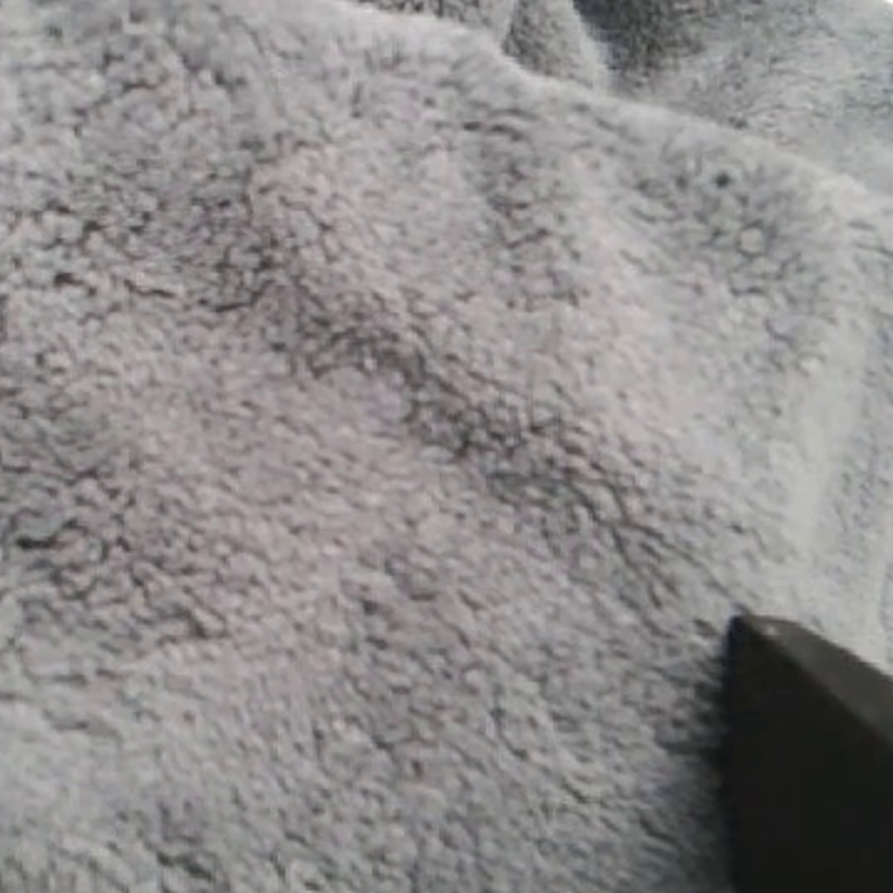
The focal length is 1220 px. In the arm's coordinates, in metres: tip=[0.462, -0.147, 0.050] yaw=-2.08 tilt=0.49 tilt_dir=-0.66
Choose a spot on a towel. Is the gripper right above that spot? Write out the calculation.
Towel: at (271, 353)
Spot straight below the gripper: (298, 761)
Offset right in the picture ≈ -0.004 m
Offset up in the picture ≈ 0.039 m
Picture right, in the arm's axes = (cos(yaw), sin(yaw)) = (cos(-2.08), sin(-2.08)) = (-0.487, -0.873)
Picture up, in the arm's axes = (-sin(yaw), cos(yaw)) = (0.873, -0.487)
Move = offset right · picture right + offset up · picture up = -0.004 · (-0.487, -0.873) + 0.039 · (0.873, -0.487) = (0.036, -0.016) m
Target = tip + move = (0.462, -0.147) + (0.036, -0.016) = (0.498, -0.163) m
Distance to move = √(0.036² + (-0.016)²) = 0.039 m
Lined up (within 0.02 m)? 0.039 ≥ 0.02, so no
